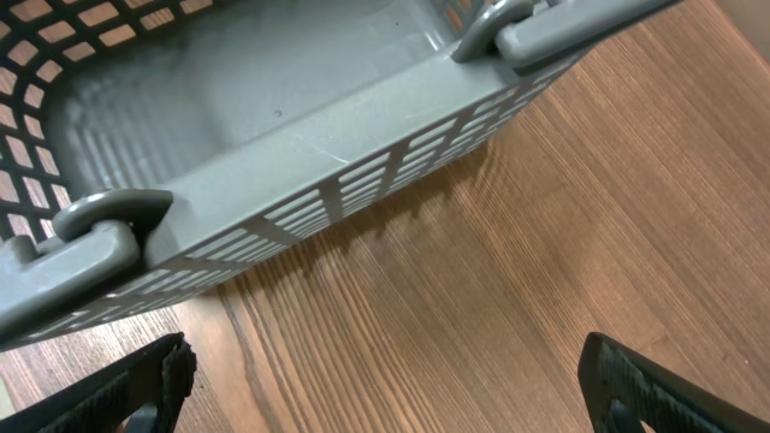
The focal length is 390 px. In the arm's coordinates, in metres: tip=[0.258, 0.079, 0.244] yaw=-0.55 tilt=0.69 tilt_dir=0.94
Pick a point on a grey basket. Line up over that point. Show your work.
Grey basket: pixel (223, 126)
Going straight down, the gripper lands at: (365, 320)
Error right in the picture ≈ -0.131 m
Error up in the picture ≈ 0.168 m
Picture right, in the arm's axes = (cos(yaw), sin(yaw)) = (cos(-0.55), sin(-0.55)) = (0.853, -0.523)
Picture up, in the arm's axes = (-sin(yaw), cos(yaw)) = (0.523, 0.853)
Move = error right × picture right + error up × picture up = -0.131 × (0.853, -0.523) + 0.168 × (0.523, 0.853) = (-0.024, 0.212) m
Goal = tip + move = (0.258, 0.079) + (-0.024, 0.212) = (0.234, 0.291) m
Distance to move = √((-0.024)² + 0.212²) = 0.213 m
Lined up before moving (within 0.02 m)? 0.213 ≥ 0.02, so no
